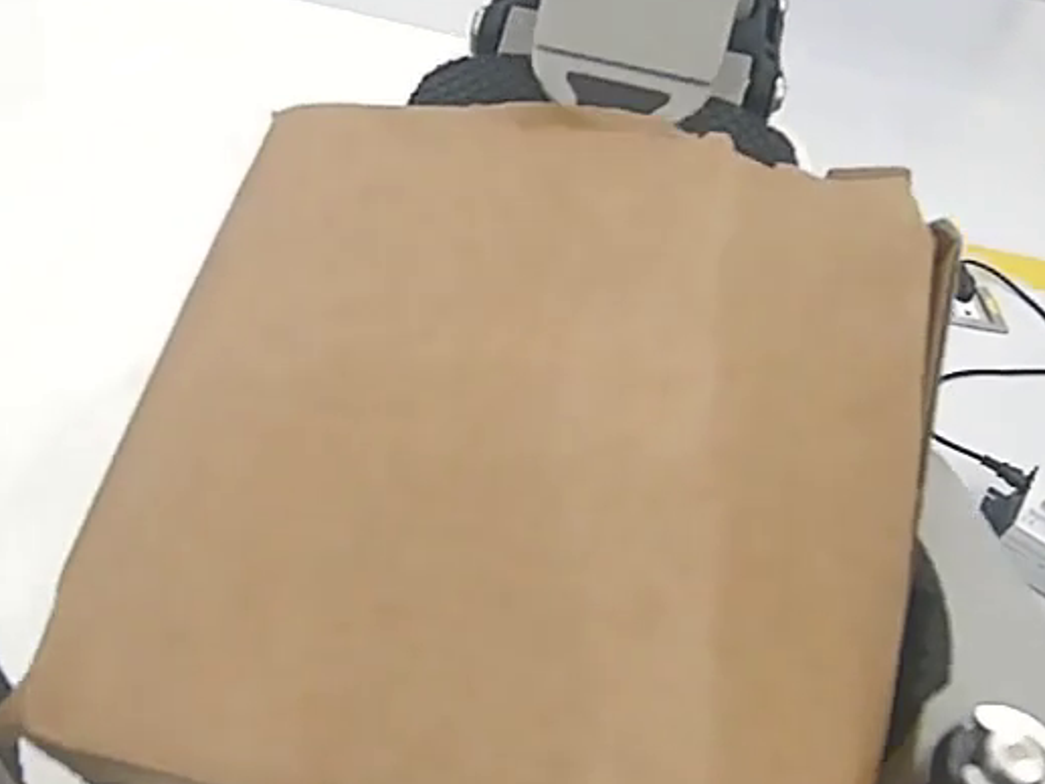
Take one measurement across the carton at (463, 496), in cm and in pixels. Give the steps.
Physical size ≈ 7.5 cm
Edges: (131, 419), (907, 600)
Size in pixels = √((907 - 131)² + (600 - 419)²) = 797 px
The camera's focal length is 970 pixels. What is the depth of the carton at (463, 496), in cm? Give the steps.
Distance = focal length · physical size / size in pixels = 970 · 7.5 / 797 = 9.1 cm
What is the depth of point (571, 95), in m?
0.118
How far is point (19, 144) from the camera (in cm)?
41.5
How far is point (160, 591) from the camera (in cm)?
8.6
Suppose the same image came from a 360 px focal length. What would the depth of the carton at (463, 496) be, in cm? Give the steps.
Distance = focal length · physical size / size in pixels = 360 · 7.5 / 797 = 3.4 cm
